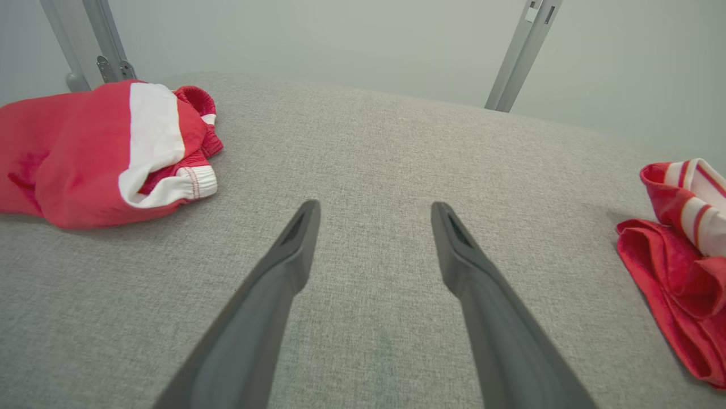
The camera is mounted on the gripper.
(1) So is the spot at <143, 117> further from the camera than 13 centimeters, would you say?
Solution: yes
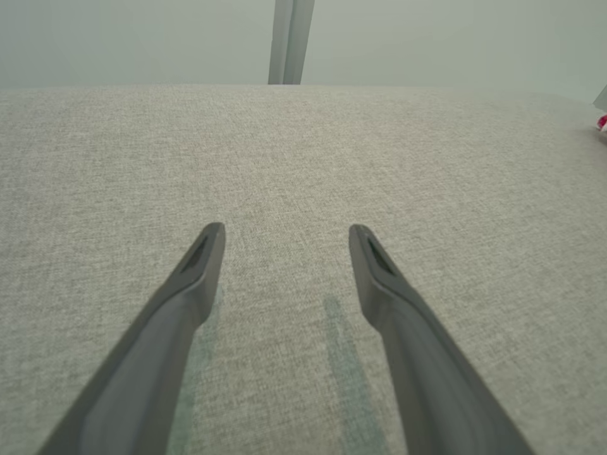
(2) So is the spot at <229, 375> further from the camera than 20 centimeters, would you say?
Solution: no
